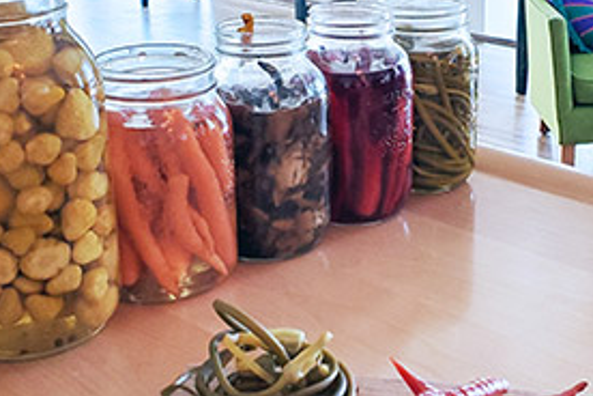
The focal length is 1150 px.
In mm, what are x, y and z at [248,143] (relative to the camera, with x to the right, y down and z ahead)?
(-43, -49, 1053)

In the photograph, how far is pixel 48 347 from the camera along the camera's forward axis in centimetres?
95

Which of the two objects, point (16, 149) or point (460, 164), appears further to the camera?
point (460, 164)

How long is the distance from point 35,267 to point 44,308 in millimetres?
46

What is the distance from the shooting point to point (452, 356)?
926mm

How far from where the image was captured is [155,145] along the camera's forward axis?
38.4 inches

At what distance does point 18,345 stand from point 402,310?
322 millimetres

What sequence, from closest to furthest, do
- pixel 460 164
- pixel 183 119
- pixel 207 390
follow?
1. pixel 207 390
2. pixel 183 119
3. pixel 460 164

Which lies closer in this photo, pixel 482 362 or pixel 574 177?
pixel 482 362

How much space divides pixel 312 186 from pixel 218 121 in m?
0.14

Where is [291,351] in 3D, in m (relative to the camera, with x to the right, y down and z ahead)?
(0.00, 0.12, 0.87)

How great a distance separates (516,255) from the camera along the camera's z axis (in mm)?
1116

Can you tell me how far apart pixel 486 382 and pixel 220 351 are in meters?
0.21

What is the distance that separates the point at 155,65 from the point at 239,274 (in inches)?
8.4

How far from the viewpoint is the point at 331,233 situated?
46.3 inches

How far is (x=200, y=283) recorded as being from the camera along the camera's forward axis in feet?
3.42

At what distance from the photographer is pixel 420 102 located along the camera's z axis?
4.00 ft

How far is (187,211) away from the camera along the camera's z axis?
3.29 feet

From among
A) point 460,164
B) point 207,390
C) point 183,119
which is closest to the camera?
point 207,390

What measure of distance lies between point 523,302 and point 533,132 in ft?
11.6

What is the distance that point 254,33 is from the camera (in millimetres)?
1056

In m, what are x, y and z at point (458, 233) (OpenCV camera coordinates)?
(0.17, 0.04, 1.17)
